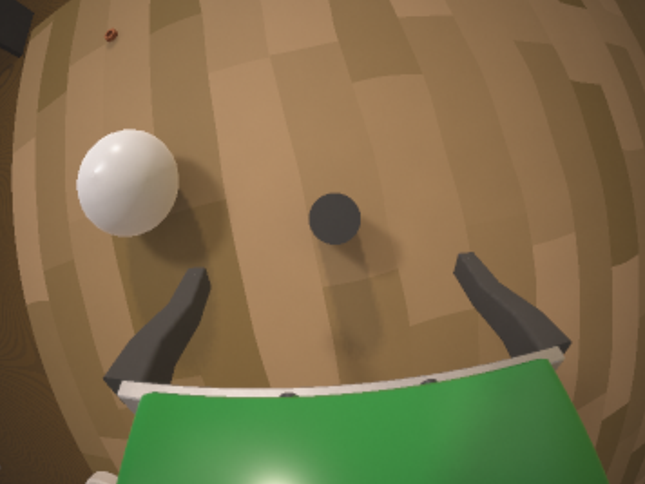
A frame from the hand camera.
Can you tell how far the surface at x=533, y=176 is from the camera? Answer in a sentence. The surface at x=533, y=176 appears at a camera distance of 20.2 centimetres.
Figure out whether the cylinder at x=334, y=218 or the surface at x=69, y=464 is nearer the camera. Answer in a sentence. Between the surface at x=69, y=464 and the cylinder at x=334, y=218, the one closer to the camera is the cylinder at x=334, y=218.
Estimate the distance between the camera and the surface at x=75, y=22. Answer in a sentence. The camera sees the surface at x=75, y=22 at a depth of 21.4 centimetres.
Estimate the distance between the camera and the ball at x=127, y=183. Answer in a sentence. Seen from the camera, the ball at x=127, y=183 lies at a depth of 14.7 centimetres.
How far into the scene is the surface at x=212, y=338, counting from the camera? Answer in a sentence. The surface at x=212, y=338 is at a depth of 21.1 centimetres.
Checking: how far is the surface at x=211, y=243 from my camera right now? Answer in a sentence. The camera's distance to the surface at x=211, y=243 comes out to 21.0 centimetres.
Tell me the distance between the camera and the surface at x=216, y=102. Answer in a sentence. The surface at x=216, y=102 lies at roughly 20.9 centimetres from the camera.
Estimate depth: the surface at x=374, y=231. Answer in a sentence. The z-distance from the camera to the surface at x=374, y=231 is 20.7 centimetres.
